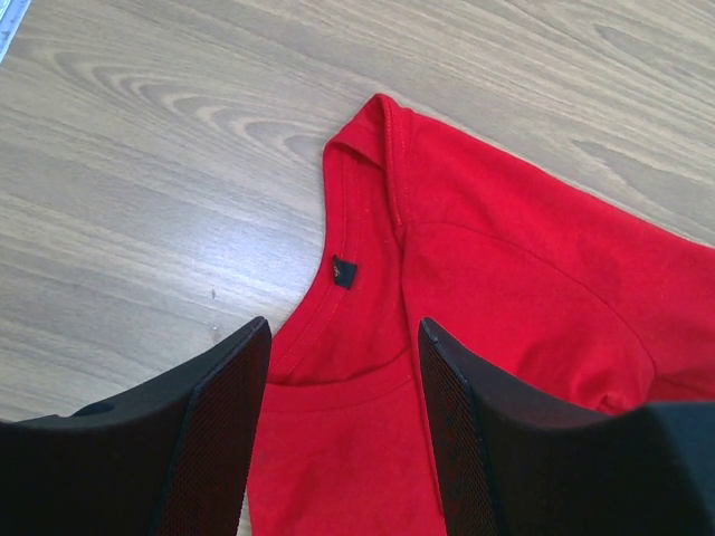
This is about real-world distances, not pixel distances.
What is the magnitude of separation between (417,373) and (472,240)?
0.093 meters

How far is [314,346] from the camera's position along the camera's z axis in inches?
10.51

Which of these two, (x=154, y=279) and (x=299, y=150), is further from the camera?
(x=299, y=150)

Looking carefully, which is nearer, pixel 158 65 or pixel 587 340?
pixel 158 65

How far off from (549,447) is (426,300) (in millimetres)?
232

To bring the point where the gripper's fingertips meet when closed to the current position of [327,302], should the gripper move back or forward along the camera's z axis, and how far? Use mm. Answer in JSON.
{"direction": "forward", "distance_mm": 121}

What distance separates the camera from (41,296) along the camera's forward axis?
0.248 metres

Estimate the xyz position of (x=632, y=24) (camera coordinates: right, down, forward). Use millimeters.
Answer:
(210, -192, 333)

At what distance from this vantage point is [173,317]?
0.849 feet

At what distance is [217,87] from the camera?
0.275m

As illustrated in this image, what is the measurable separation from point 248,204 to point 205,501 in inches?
8.15

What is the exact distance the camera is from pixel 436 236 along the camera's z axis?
0.282m

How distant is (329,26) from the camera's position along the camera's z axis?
291mm

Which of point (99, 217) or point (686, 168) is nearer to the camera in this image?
point (99, 217)

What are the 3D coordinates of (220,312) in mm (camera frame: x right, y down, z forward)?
(-84, 23, 264)

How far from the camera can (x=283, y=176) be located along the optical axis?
0.277 m

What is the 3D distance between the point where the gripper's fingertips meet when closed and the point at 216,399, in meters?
0.060

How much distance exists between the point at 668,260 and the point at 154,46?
376 millimetres

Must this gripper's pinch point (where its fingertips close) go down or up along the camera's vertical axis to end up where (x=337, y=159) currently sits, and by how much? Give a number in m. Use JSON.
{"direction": "up", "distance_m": 0.091}

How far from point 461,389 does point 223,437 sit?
55 mm

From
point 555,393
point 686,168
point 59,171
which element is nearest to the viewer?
point 59,171

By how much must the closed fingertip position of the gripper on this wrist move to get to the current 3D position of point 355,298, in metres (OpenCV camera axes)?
(0.003, -0.003, 0.125)

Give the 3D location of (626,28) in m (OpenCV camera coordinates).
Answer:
(0.204, -0.188, 0.331)

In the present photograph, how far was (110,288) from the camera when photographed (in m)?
0.254

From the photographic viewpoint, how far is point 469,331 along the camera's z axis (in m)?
0.281

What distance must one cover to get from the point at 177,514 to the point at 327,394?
0.615 feet

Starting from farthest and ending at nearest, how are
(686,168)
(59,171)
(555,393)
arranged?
(686,168) → (555,393) → (59,171)
